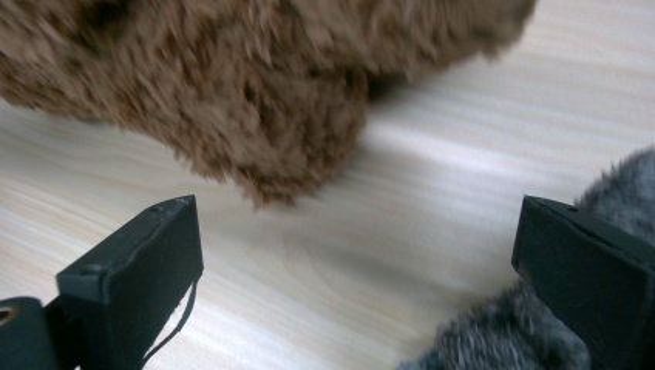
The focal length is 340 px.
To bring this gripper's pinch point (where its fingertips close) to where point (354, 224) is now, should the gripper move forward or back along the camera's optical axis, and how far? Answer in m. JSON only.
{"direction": "forward", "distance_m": 0.072}

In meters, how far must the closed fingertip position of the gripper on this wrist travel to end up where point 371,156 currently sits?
0.090

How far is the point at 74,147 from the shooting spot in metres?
0.234

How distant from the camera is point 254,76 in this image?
0.132 meters

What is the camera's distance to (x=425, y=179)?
0.188m

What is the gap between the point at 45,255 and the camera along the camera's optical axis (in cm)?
20.7

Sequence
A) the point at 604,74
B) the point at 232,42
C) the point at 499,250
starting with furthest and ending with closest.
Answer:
the point at 604,74, the point at 499,250, the point at 232,42

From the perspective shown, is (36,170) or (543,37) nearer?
(543,37)

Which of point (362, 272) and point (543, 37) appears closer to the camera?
point (362, 272)

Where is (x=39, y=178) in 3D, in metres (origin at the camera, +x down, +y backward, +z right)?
(-0.005, -0.229, -0.198)

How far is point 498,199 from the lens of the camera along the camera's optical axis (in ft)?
0.583

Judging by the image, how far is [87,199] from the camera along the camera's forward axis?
0.712 ft

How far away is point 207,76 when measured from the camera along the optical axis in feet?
0.434

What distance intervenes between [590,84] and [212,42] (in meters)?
0.207

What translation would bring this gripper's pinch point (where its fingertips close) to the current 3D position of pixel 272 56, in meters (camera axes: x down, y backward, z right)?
(-0.056, -0.016, -0.030)

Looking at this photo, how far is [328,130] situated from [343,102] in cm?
1.5

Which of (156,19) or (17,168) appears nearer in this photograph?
(156,19)

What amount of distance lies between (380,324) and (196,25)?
15.4 cm

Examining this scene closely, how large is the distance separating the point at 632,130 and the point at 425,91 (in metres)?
0.111

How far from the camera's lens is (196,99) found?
0.139m

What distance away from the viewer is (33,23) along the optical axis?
5.31 inches

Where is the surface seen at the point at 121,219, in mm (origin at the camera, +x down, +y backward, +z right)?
(22, -207, -128)

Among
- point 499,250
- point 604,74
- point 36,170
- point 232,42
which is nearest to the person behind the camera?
point 232,42

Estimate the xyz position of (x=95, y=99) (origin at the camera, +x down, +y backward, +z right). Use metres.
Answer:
(-0.042, -0.163, -0.113)

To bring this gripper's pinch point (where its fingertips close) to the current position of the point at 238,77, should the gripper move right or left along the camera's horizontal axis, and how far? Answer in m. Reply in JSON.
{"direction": "left", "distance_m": 0.043}

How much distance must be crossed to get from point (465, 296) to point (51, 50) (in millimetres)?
217

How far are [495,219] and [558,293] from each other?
10.5 centimetres
